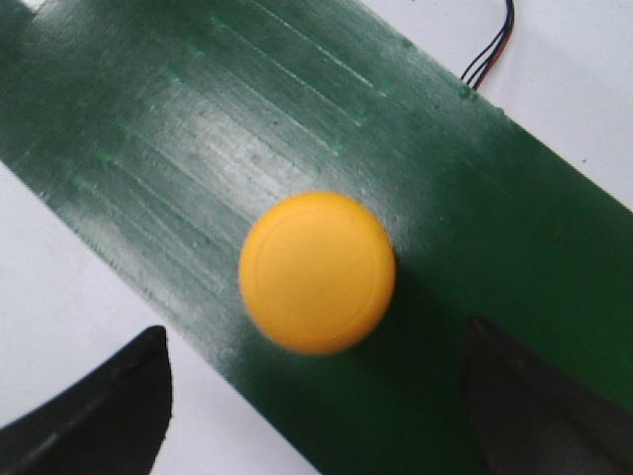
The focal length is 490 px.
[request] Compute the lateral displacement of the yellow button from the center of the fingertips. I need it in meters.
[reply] left by 0.002
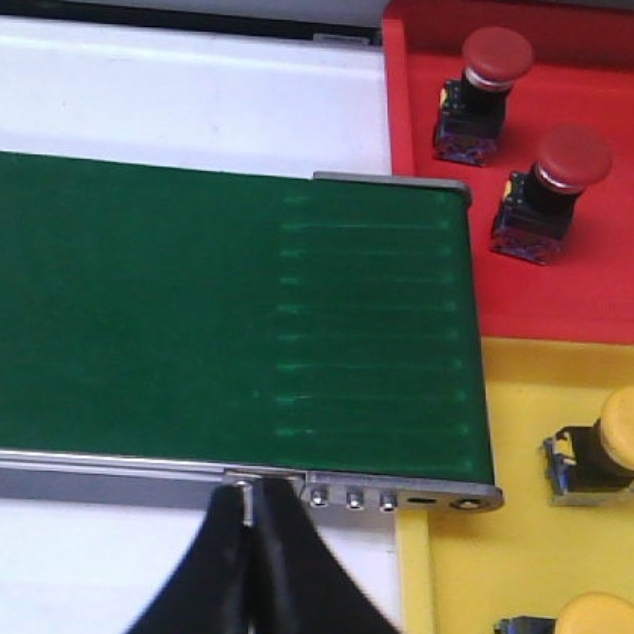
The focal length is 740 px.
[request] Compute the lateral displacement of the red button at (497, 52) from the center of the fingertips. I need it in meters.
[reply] right by 0.128
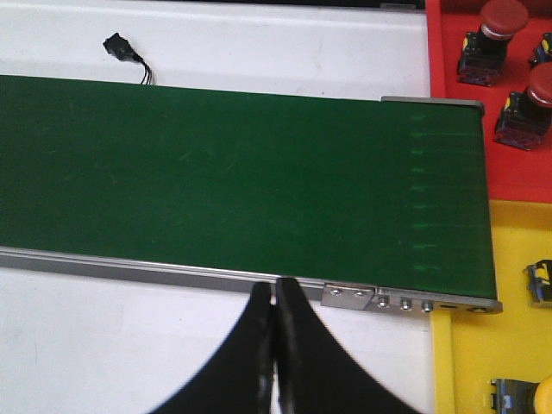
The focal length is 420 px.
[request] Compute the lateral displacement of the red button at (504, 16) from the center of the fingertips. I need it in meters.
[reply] right by 0.188
